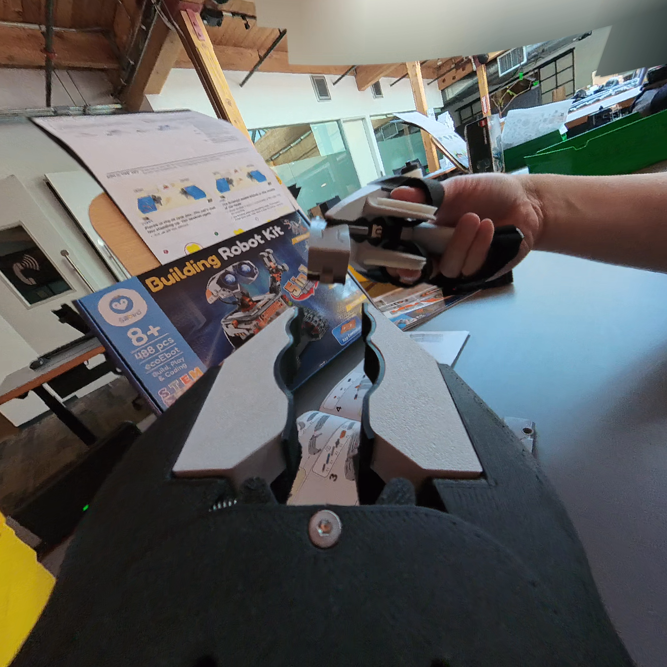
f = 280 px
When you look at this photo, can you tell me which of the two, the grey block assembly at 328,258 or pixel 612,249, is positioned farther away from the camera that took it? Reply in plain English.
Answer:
Of the grey block assembly at 328,258 and pixel 612,249, the camera is farther from pixel 612,249.
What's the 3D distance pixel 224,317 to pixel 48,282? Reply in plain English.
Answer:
Pixel 48,282 lies at a distance from pixel 224,317 of about 4280 millimetres.
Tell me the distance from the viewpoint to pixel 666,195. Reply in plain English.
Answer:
Seen from the camera, pixel 666,195 lies at a depth of 221 millimetres.
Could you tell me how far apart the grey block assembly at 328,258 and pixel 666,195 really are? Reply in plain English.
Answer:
The straight-line distance between the grey block assembly at 328,258 and pixel 666,195 is 280 millimetres.
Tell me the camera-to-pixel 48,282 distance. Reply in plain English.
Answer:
In this image, the depth of pixel 48,282 is roughly 3208 millimetres.
